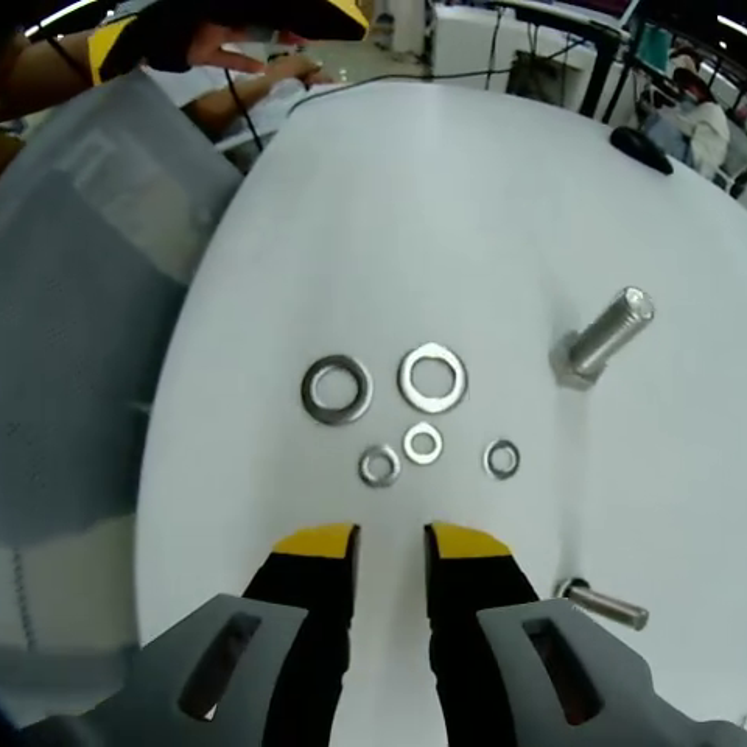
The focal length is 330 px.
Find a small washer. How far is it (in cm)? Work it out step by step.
Location: (422, 428)
Edges: (408, 458), (437, 429)
Apparent size = √((437 − 408)² + (458 − 429)²) = 41 px
Real size ≈ 1.9 cm
Distance = focal length × real size / apparent size = 330 × 1.9 / 41 = 15.3 cm
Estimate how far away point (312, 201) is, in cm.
21.3
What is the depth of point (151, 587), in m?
0.12
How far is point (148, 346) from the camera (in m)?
0.19
